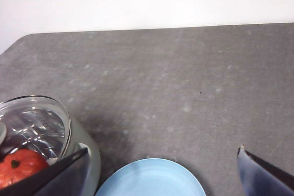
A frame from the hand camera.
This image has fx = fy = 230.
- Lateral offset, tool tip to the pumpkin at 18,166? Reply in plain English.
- 22.9 centimeters left.
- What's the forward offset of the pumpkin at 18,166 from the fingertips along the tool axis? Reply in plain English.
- The pumpkin at 18,166: 19.5 centimeters.
